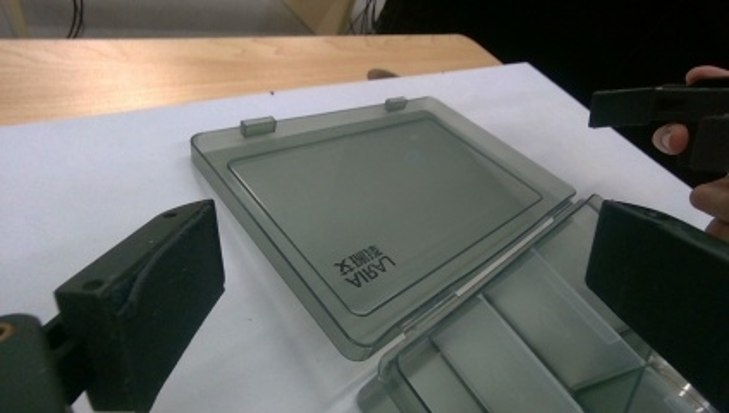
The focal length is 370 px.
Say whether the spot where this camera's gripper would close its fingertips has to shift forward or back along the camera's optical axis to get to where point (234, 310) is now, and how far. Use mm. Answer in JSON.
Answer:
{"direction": "forward", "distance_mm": 38}

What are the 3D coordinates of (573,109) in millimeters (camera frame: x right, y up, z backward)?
(250, 116, -443)

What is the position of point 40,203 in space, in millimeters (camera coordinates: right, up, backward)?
(-131, 1, -149)

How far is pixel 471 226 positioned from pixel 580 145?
23.3 centimetres

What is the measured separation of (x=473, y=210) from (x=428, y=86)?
157 mm

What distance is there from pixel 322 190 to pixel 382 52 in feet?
0.858

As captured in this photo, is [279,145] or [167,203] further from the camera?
[279,145]

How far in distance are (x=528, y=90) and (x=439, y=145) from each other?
22.1 cm

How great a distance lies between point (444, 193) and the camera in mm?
246

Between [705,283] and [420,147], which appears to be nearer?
[705,283]

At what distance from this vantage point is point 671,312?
7.4 centimetres

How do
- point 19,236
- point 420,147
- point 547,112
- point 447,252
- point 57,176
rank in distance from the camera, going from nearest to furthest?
point 19,236 → point 57,176 → point 447,252 → point 420,147 → point 547,112

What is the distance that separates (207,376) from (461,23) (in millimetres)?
1257

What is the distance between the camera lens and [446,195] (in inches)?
9.66

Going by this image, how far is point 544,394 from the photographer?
0.434 ft

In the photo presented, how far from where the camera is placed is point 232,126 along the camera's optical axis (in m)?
0.218

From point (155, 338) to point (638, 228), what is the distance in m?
0.100

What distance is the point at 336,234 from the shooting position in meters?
0.191

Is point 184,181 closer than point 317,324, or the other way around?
point 317,324

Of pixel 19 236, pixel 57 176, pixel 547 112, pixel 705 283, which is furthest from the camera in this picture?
pixel 547 112

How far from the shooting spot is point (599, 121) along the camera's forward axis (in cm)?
25.2

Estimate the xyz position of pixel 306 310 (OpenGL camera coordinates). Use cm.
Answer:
(-2.5, -4.4, -16.0)

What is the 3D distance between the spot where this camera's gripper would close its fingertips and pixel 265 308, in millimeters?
77

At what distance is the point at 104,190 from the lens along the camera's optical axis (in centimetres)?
16.3

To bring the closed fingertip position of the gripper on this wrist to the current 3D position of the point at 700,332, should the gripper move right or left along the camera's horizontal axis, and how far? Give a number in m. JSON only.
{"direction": "right", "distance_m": 0.053}

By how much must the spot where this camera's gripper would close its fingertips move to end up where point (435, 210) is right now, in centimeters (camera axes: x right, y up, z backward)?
(3.4, -0.1, -11.9)

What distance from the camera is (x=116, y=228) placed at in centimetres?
15.4
